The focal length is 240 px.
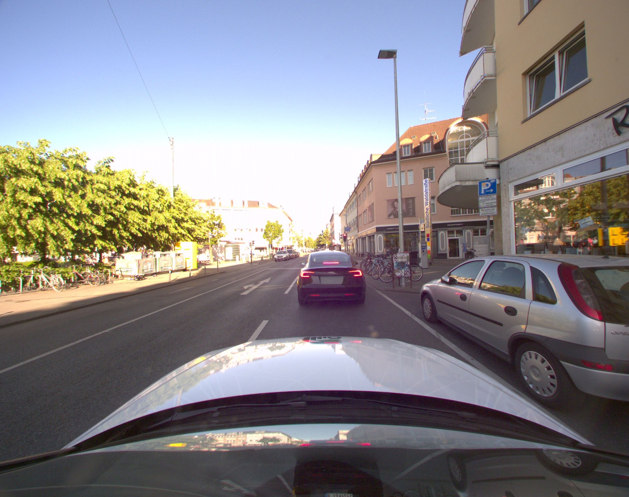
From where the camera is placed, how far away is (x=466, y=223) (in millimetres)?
24038

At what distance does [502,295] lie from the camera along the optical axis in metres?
2.78

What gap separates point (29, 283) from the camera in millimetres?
10255

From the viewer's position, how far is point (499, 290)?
9.48ft

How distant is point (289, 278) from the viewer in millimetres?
12303

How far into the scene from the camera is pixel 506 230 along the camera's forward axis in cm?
835

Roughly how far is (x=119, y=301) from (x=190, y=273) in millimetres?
9049

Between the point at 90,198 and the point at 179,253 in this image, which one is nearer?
the point at 90,198

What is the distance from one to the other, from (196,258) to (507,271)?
2165 cm

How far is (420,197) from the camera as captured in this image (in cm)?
2568

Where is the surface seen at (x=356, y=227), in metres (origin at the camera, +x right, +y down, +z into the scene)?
(6.66, -3.54, 42.15)

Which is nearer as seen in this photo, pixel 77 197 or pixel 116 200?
pixel 77 197

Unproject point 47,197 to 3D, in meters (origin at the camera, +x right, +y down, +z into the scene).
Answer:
(-12.02, -2.16, 10.44)

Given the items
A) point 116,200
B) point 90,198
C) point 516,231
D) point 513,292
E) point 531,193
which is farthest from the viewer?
point 116,200

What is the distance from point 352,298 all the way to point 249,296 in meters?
3.84

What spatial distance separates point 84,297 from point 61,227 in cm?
454

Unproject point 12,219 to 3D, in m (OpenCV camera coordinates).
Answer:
(-12.15, -1.10, 9.33)

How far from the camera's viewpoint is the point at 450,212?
24.6 m

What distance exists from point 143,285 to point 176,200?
10.2 meters

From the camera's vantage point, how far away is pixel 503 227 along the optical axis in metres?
8.46

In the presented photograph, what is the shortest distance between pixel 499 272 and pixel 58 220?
646 inches

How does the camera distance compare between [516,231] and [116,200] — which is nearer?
[516,231]

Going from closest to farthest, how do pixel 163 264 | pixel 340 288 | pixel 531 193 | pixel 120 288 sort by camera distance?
pixel 340 288
pixel 531 193
pixel 120 288
pixel 163 264
